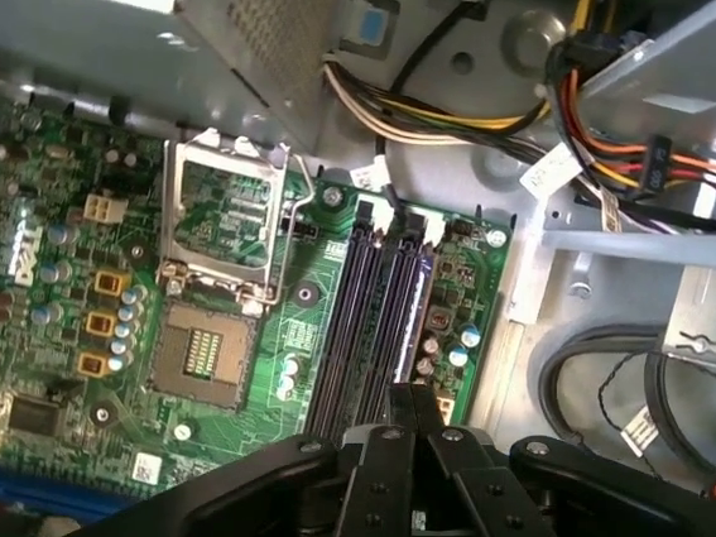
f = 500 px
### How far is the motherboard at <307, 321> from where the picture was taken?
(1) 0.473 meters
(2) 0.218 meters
(2)

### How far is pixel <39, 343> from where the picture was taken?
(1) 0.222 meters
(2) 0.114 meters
(1)

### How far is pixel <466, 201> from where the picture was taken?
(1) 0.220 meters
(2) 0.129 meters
(1)

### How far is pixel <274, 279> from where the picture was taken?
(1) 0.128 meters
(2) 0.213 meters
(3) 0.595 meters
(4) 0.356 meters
(2)

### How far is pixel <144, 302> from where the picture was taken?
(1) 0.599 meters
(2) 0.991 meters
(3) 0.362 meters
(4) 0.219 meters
(4)

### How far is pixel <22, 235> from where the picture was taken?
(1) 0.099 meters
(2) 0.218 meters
(2)

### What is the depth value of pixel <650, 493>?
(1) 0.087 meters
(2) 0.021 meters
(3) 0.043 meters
(1)

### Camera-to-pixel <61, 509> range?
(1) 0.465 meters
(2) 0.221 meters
(2)

